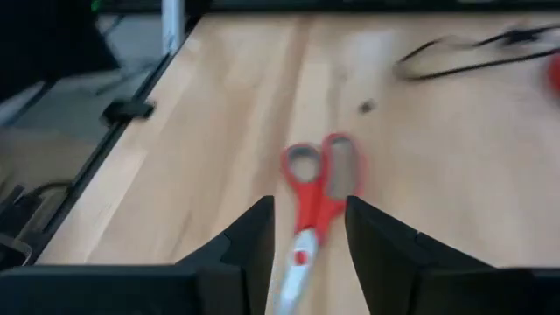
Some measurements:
Operator: What depth does the camera see the spot at (227, 137) at in cm?
Robot: 29.0 cm
Operator: Could you estimate how far the spot at (472, 150) is from the camera in cm?
Robot: 25.4 cm
Operator: For this image, determine the depth of the spot at (180, 209). Measure in cm.
Robot: 24.4 cm
Operator: Can you tell me which is farther away, the spot at (497, 103) or the spot at (468, 251)?
Robot: the spot at (497, 103)
